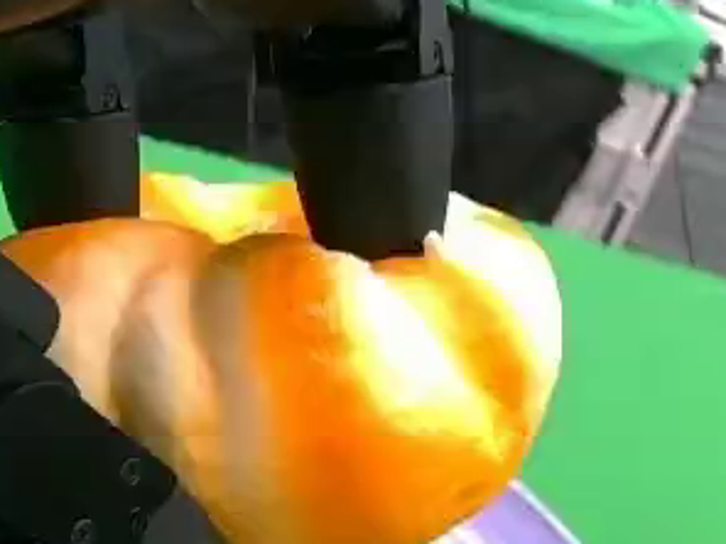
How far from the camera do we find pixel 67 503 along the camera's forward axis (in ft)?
0.320

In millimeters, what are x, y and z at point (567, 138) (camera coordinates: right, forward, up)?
(217, 1042, 144)

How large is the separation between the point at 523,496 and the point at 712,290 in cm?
34.2

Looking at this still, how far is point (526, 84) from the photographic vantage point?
1.009 meters

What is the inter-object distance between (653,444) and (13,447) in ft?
1.120

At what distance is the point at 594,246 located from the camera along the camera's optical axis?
0.583 metres

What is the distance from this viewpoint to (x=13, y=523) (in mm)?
92

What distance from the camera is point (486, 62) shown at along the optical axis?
0.995m

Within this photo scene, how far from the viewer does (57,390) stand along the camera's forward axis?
9.5 cm

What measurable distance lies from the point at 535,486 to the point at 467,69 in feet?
2.351

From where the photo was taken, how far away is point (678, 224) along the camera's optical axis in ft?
10.583

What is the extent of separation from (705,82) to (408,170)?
3.279ft

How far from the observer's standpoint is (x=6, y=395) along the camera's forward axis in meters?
0.091

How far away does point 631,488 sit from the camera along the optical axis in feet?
1.181

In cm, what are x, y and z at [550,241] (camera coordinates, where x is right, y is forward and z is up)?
(10.7, 56.6, 1.8)

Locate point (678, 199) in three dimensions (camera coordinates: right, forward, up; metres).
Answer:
(1.098, 3.448, 0.258)
